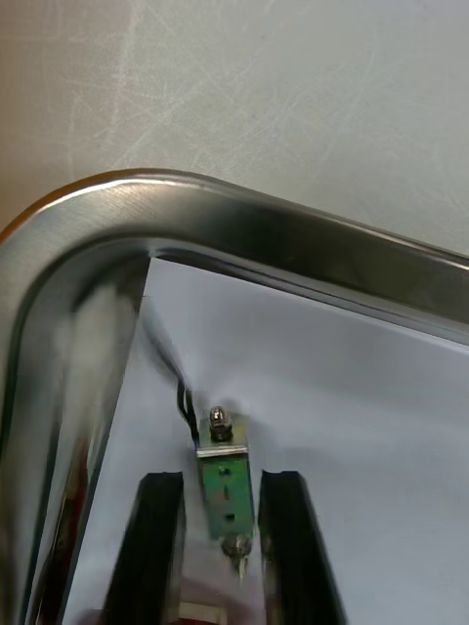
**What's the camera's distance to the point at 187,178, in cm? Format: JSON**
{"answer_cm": 6.8}

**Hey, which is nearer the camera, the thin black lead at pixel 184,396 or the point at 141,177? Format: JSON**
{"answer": "point at 141,177"}

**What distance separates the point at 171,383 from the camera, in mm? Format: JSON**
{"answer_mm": 108}

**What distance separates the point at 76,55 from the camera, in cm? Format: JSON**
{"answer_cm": 8.7}

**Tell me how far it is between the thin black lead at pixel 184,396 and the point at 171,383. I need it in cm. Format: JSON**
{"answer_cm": 0.6}

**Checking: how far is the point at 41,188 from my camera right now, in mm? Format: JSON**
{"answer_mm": 96}

